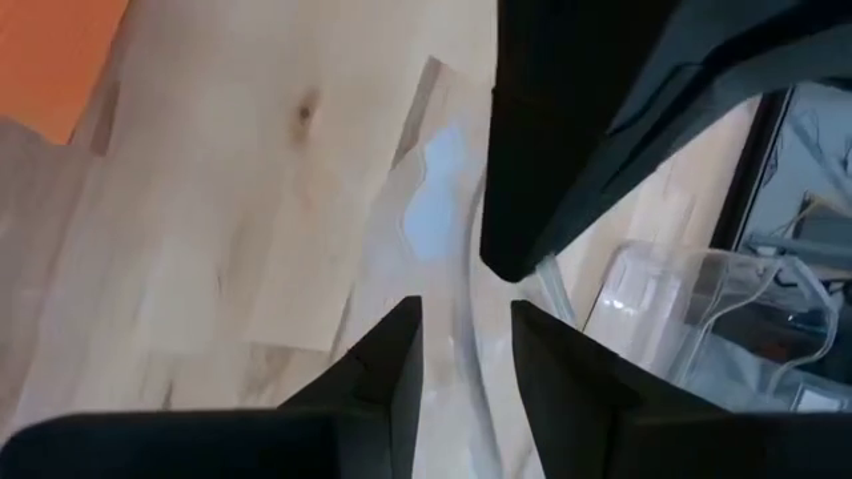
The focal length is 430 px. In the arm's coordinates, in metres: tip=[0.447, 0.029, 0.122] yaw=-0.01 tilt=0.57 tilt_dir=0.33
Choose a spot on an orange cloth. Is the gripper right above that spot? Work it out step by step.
Orange cloth: at (57, 32)
Going straight down, the gripper lands at: (322, 241)
Offset right in the image ≈ -0.088 m
Offset up in the image ≈ 0.078 m
Image right, in the arm's axes = (cos(yaw), sin(yaw)) = (cos(-0.01), sin(-0.01)) = (1.000, -0.010)
Image up, in the arm's axes = (-sin(yaw), cos(yaw)) = (0.010, 1.000)
Move = offset right * image right + offset up * image up = -0.088 * (1.000, -0.010) + 0.078 * (0.010, 1.000) = (-0.087, 0.079) m
New position = tip + move = (0.447, 0.029) + (-0.087, 0.079) = (0.360, 0.108) m
Distance to move = sqrt((-0.087)^2 + 0.079^2) = 0.118 m
Lined up (within 0.02 m)? 0.118 >= 0.02, so no
